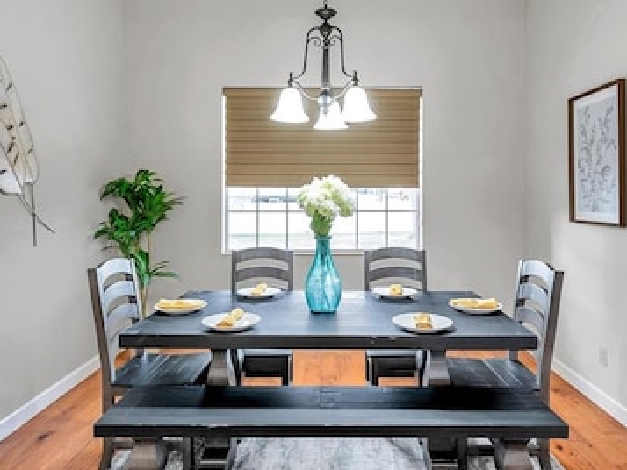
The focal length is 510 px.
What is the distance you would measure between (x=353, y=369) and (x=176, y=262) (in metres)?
1.73

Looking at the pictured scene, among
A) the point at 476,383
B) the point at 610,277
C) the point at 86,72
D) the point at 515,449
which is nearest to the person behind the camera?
the point at 515,449

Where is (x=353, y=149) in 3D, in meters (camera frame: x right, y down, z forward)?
(0.34, -0.73, 4.26)

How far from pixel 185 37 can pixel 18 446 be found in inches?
124

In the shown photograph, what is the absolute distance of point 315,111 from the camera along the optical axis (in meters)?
4.26

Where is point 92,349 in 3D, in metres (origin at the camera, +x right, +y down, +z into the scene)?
(-1.63, 0.83, 3.93)

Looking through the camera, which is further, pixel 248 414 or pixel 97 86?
pixel 97 86

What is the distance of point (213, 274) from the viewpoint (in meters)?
4.39

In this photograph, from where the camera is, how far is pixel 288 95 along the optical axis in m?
2.42

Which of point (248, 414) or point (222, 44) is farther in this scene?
point (222, 44)

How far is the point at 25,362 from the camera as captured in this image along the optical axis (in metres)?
3.10

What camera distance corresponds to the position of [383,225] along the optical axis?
14.6 feet

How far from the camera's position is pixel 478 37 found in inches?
164

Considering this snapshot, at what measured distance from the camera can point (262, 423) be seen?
196cm

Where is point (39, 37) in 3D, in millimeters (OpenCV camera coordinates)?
(-1674, -1215, 3094)

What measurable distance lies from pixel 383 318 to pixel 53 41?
2703 mm

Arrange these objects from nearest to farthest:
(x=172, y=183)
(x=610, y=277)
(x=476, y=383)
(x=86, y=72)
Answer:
(x=476, y=383) < (x=610, y=277) < (x=86, y=72) < (x=172, y=183)

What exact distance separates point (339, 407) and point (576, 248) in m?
2.23

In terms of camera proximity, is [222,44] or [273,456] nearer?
[273,456]

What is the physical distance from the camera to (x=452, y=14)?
4.15m

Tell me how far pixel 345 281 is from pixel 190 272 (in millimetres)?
1308

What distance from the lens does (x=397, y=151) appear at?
4.27 meters

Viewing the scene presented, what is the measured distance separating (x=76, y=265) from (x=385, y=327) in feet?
7.86
